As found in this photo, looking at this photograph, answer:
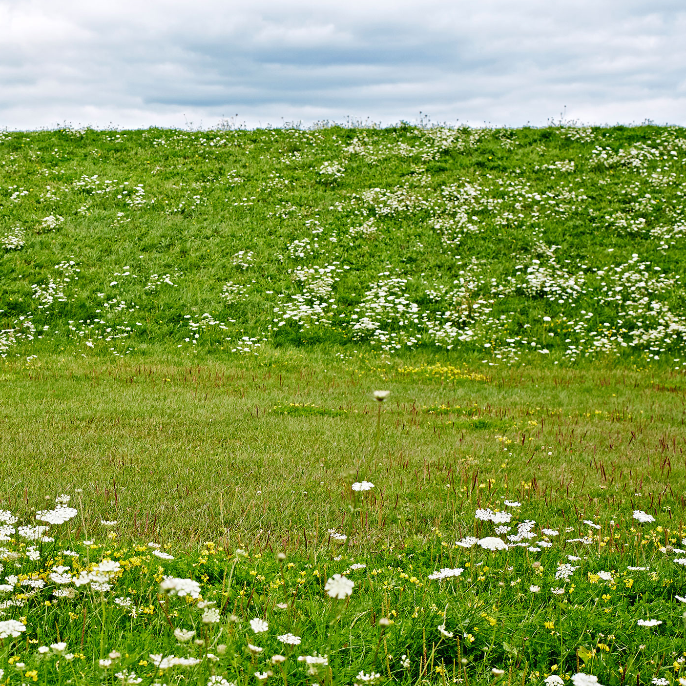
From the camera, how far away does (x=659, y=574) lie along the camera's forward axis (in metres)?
4.52

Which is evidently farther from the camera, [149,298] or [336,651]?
[149,298]

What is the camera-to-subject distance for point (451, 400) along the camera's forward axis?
12154 millimetres

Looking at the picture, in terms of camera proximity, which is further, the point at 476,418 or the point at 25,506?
the point at 476,418

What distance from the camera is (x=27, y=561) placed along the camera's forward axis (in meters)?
4.05

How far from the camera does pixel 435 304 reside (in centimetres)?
1851

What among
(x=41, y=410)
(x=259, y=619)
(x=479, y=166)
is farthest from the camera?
(x=479, y=166)

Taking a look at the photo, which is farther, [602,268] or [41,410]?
[602,268]

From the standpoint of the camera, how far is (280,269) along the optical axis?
66.3 ft

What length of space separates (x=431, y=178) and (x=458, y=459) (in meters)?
19.7

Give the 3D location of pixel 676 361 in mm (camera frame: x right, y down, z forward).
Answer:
(8582, 464, 15563)

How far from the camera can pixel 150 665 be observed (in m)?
2.95

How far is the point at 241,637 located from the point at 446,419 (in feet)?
25.0

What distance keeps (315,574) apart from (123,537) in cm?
181

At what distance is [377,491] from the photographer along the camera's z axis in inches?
261

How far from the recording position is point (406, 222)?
2298 centimetres

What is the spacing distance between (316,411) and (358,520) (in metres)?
4.76

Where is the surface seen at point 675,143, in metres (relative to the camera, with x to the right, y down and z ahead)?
(15.18, -9.09, 27.57)

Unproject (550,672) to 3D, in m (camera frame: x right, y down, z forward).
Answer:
(1.14, 1.81, 3.32)

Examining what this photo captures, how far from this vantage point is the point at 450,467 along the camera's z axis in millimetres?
7499

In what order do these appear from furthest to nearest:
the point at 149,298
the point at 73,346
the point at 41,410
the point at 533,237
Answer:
the point at 533,237, the point at 149,298, the point at 73,346, the point at 41,410

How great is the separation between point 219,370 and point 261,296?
535cm

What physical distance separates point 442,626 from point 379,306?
15.0 m
